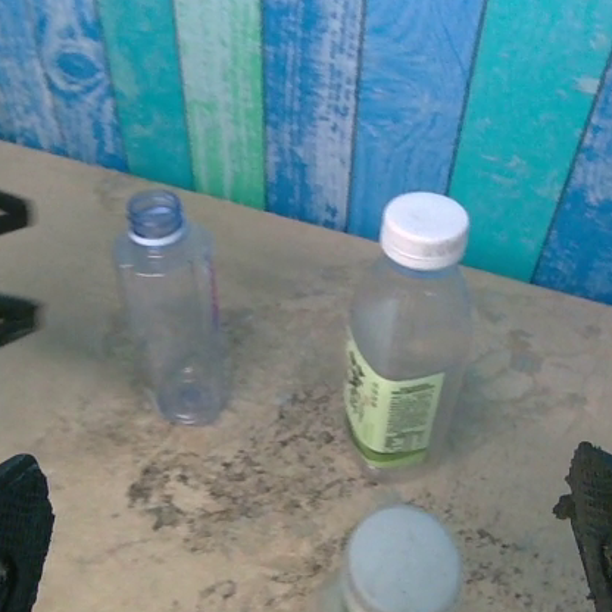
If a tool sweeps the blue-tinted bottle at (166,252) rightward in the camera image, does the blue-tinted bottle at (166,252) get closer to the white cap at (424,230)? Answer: Yes.
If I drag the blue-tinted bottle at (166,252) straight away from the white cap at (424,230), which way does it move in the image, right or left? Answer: Left.
